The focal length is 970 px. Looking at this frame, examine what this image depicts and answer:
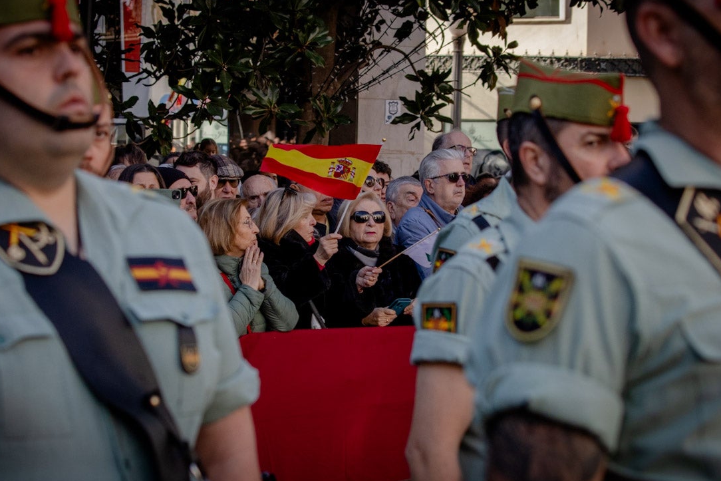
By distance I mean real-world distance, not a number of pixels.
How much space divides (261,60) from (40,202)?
5.16 m

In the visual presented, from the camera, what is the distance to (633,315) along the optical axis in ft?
4.69

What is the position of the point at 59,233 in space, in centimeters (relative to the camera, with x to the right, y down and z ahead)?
(-62, -1, 200)

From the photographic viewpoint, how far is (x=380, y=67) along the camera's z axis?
35.7 ft

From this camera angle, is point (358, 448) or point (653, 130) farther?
point (358, 448)

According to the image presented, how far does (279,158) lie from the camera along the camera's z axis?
759 centimetres

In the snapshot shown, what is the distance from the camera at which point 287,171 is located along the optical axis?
7.49 metres

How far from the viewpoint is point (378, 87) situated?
1186 cm

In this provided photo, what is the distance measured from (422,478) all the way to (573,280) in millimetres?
1488

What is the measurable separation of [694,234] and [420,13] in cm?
677

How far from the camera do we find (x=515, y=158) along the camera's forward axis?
3261 mm

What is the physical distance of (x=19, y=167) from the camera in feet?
6.55

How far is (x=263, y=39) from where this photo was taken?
7227mm

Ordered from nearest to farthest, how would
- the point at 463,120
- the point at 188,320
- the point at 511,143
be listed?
the point at 188,320 < the point at 511,143 < the point at 463,120

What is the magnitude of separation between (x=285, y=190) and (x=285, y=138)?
8.13 meters

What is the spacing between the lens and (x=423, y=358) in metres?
2.76

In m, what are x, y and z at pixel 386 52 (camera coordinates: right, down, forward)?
(0.25, -1.79, 9.23)

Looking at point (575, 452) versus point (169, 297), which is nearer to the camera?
point (575, 452)

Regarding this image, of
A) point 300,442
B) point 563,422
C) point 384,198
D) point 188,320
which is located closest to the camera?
point 563,422

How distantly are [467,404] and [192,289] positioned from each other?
950 millimetres

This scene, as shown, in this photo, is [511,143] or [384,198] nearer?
[511,143]

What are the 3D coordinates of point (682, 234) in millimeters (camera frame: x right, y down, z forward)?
(490, -9, 1489)

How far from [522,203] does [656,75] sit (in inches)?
61.2
